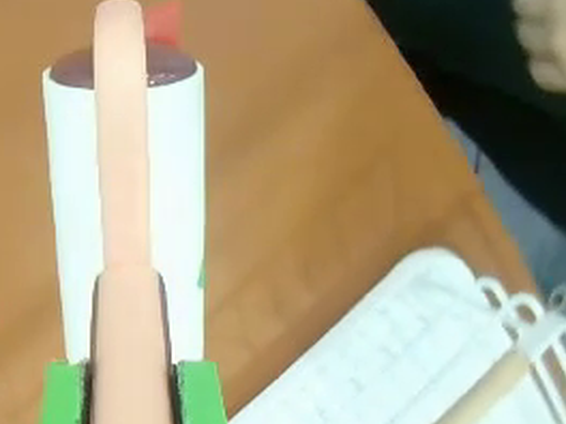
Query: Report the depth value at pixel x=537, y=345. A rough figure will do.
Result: around 13 in
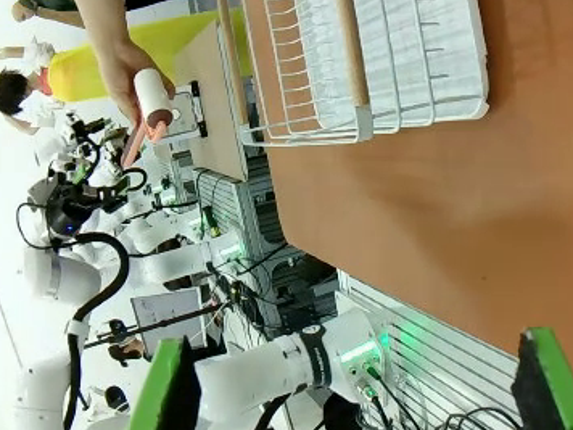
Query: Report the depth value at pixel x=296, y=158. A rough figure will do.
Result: around 43 in
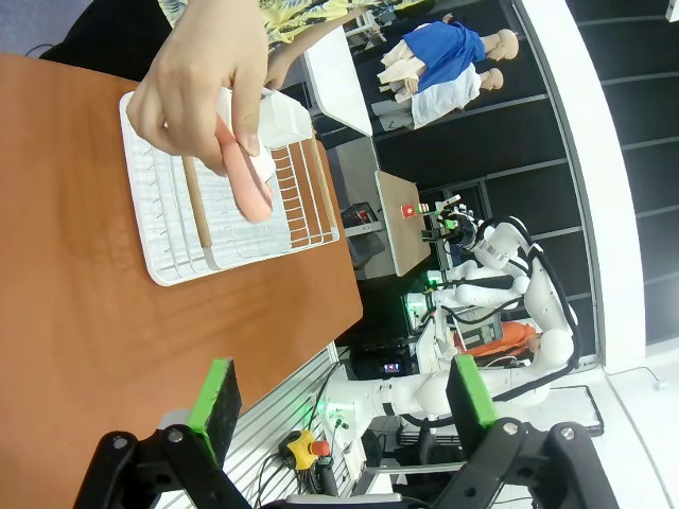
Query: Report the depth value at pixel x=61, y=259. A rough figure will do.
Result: around 15 in
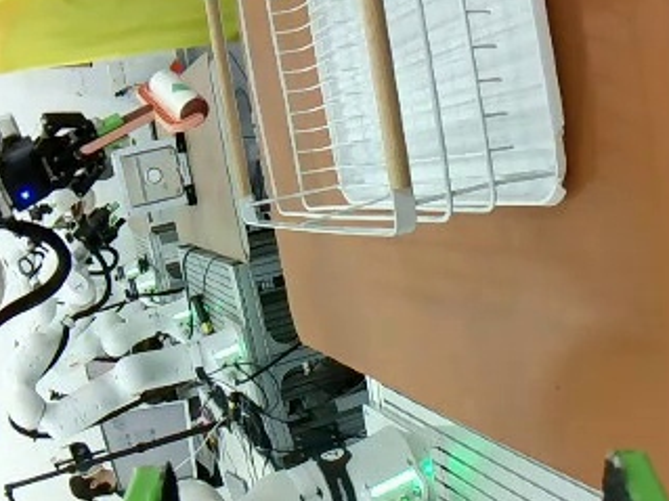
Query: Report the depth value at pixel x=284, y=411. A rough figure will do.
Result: around 88 in
